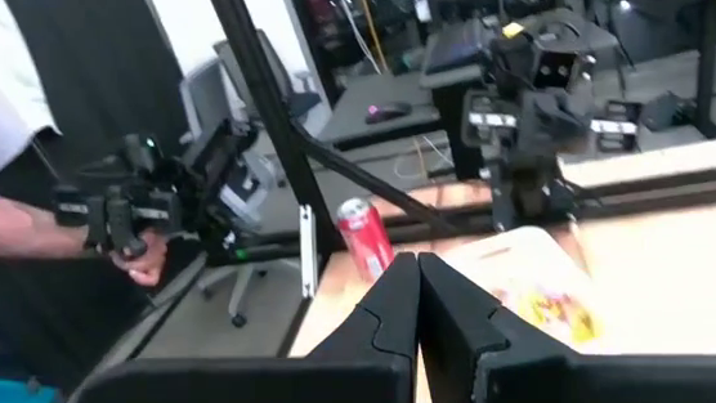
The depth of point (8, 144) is 1.729 m.
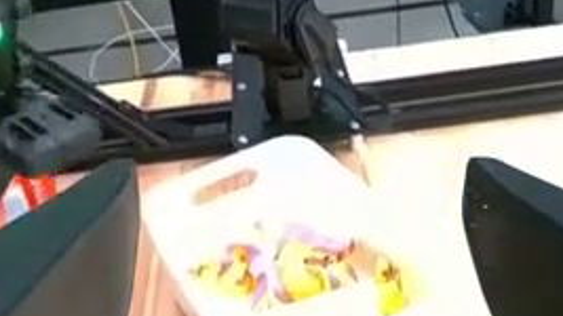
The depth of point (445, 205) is 0.578 m.
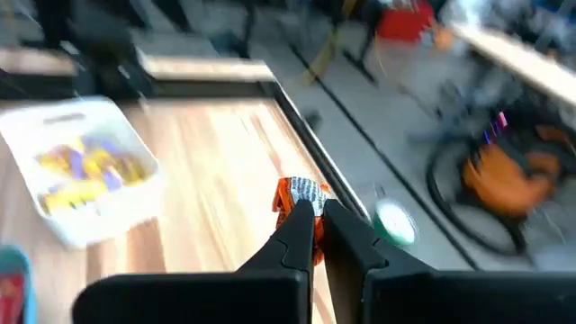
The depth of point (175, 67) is 0.725 m.
